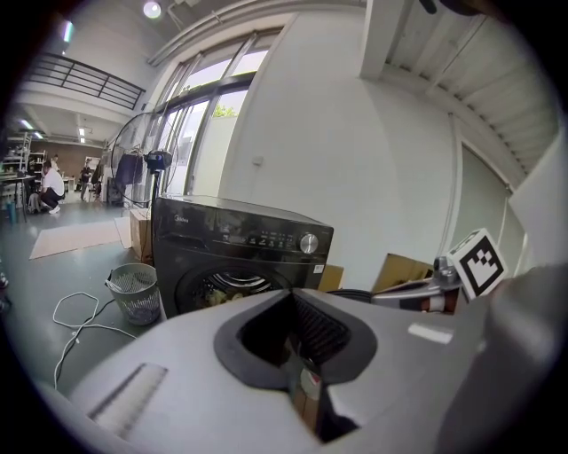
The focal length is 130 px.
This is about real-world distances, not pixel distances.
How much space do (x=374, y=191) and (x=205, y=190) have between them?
202.1cm

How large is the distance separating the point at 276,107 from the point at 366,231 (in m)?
1.417

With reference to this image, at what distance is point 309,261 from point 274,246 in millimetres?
136

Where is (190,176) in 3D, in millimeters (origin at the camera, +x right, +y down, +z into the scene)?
(-1467, -772, 1725)

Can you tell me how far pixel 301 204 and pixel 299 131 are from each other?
2.138ft

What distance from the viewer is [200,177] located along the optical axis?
1.713 m

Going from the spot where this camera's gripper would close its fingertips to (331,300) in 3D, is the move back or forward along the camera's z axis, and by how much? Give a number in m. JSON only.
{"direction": "back", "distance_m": 0.026}

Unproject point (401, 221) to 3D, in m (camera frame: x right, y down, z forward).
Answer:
(0.971, -0.041, 0.919)

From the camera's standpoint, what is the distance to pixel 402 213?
0.911 metres

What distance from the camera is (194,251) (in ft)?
1.099

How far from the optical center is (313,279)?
1.527ft

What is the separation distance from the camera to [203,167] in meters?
1.685

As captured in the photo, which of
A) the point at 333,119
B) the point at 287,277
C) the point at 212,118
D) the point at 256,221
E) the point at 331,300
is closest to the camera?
the point at 331,300

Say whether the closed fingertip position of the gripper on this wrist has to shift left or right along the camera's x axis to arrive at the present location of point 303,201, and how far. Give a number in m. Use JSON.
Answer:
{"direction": "right", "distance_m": 0.140}

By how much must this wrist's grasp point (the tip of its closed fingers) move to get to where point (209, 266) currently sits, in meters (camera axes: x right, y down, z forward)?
(-0.237, 0.067, 0.246)

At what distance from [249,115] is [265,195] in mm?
885

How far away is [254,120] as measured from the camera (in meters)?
1.109

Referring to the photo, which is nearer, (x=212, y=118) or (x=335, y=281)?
(x=335, y=281)

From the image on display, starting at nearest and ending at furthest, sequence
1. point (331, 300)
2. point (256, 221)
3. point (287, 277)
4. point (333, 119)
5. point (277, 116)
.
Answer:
point (331, 300), point (256, 221), point (287, 277), point (333, 119), point (277, 116)

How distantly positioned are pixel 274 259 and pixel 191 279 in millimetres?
282

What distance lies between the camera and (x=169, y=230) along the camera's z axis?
309mm

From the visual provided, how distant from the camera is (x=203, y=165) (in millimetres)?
1682

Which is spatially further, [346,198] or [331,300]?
[346,198]

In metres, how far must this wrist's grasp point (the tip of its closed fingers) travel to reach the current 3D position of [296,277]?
0.352

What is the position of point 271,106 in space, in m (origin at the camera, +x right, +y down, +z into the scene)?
(-0.147, -1.178, 1.053)

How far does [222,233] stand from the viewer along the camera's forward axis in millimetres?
344

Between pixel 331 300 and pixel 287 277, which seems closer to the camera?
pixel 331 300
